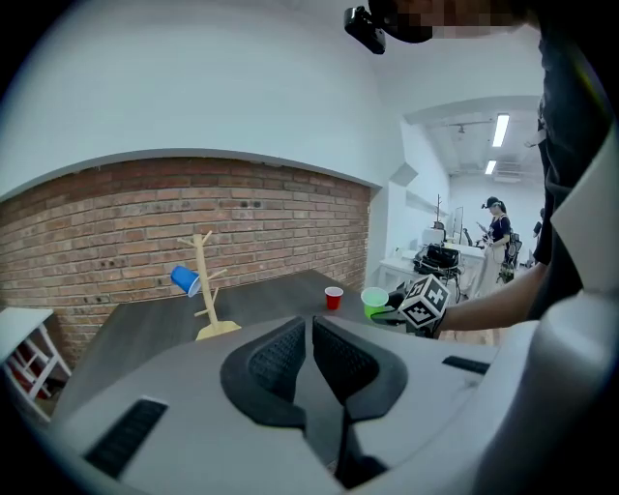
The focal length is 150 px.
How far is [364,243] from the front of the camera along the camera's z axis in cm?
142.7

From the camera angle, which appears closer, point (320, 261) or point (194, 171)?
point (194, 171)

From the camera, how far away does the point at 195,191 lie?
59.5 centimetres

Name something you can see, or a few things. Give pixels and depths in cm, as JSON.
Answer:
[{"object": "mug tree", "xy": [205, 289], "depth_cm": 35.6}, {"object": "blue cup", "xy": [187, 279], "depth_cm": 32.8}, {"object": "green cup", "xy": [374, 302], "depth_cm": 39.0}, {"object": "red cup", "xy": [333, 298], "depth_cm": 58.1}]

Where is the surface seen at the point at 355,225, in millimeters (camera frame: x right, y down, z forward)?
(429, -183, 1305)

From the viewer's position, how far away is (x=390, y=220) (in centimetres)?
129.9

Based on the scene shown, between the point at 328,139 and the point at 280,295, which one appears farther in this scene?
the point at 328,139

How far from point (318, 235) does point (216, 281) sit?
736 millimetres

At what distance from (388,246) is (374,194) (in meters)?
0.527

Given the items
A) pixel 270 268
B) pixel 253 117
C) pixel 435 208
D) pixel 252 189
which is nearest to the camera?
pixel 253 117

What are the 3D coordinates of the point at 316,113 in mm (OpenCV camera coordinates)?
(50, -831, 737)

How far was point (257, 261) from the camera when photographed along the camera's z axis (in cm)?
84.1

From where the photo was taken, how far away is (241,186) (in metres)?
0.720

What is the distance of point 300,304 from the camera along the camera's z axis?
640 millimetres

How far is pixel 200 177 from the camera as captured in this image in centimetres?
59.4

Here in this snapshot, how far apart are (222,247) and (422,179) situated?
9.543 feet

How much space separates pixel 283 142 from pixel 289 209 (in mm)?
390

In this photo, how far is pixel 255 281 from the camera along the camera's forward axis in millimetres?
841
